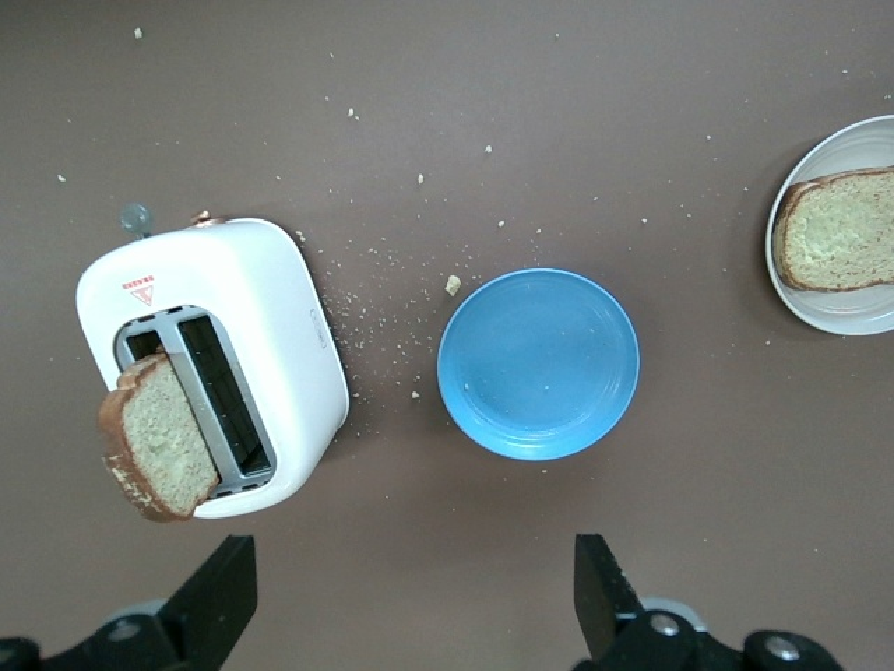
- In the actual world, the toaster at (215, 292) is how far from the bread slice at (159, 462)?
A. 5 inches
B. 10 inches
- A
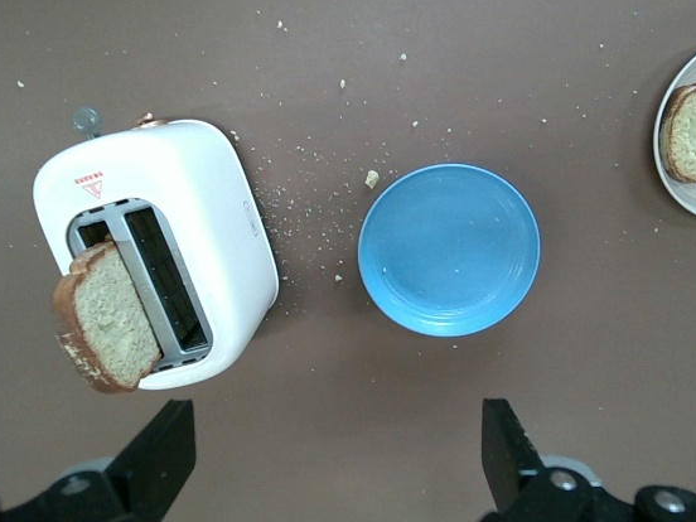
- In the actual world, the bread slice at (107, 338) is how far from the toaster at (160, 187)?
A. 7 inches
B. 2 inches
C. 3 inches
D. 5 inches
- D
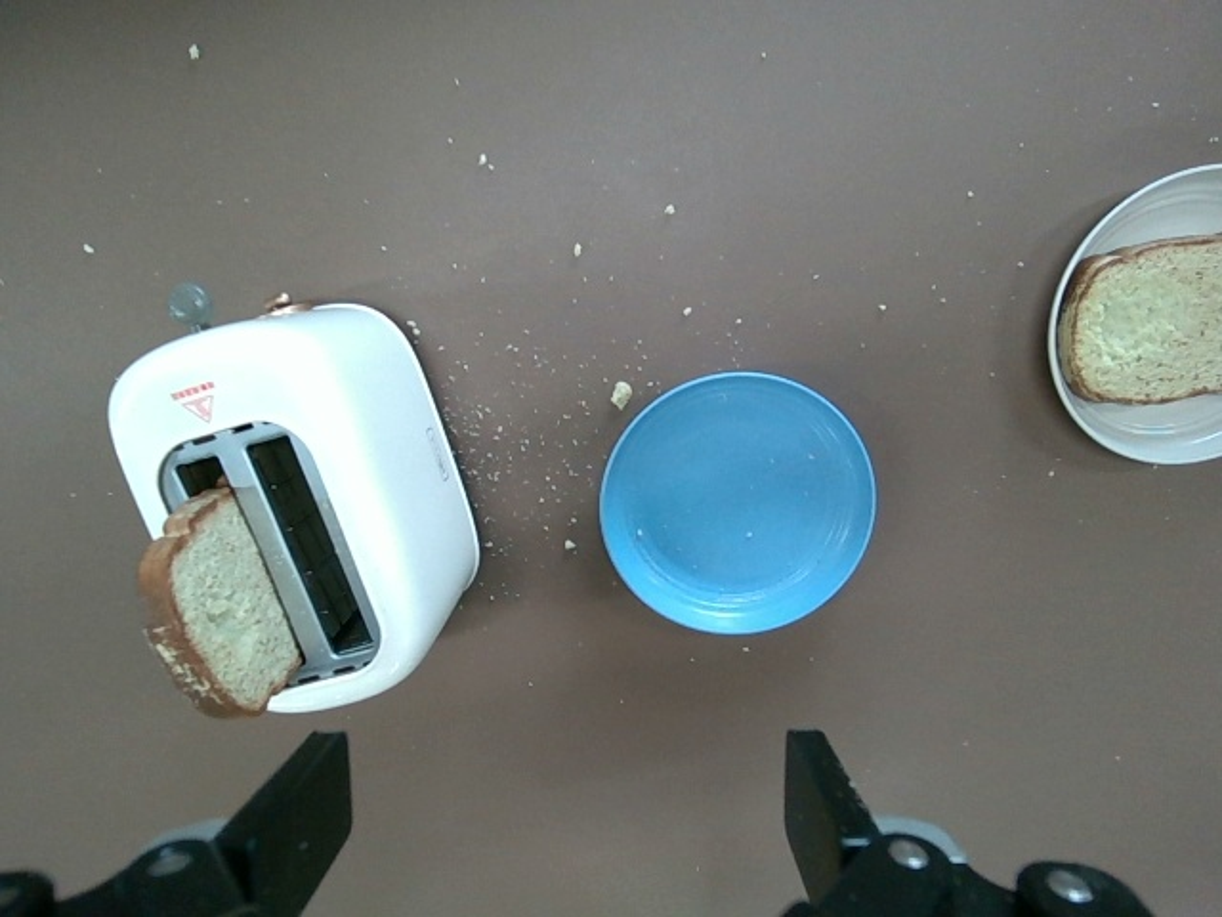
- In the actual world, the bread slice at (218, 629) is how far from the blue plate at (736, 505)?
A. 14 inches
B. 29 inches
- A
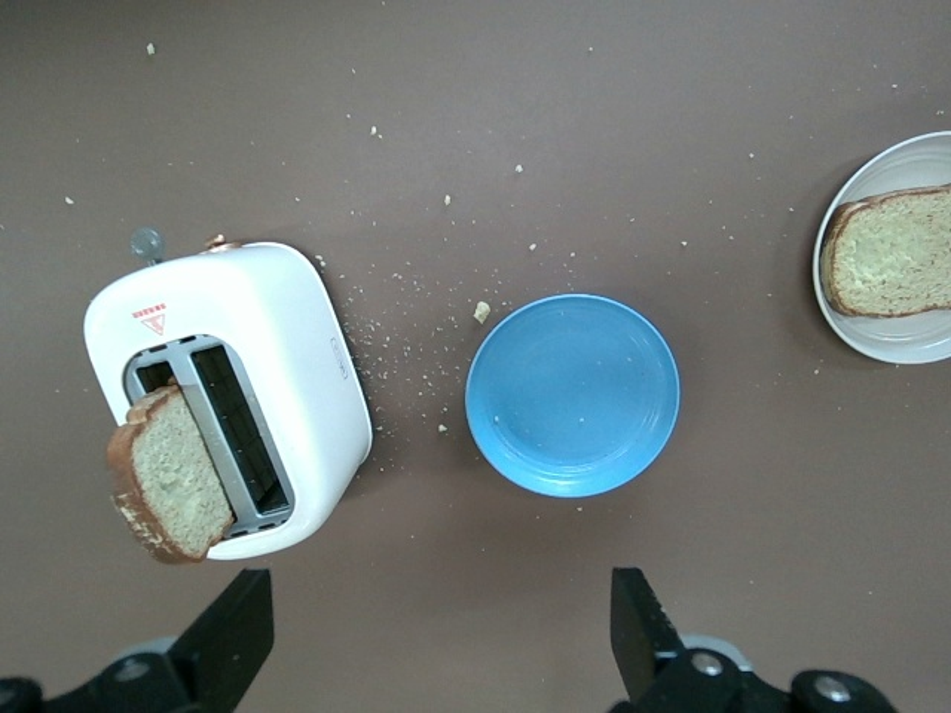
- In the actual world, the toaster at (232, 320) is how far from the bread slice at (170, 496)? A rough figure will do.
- 5 inches.
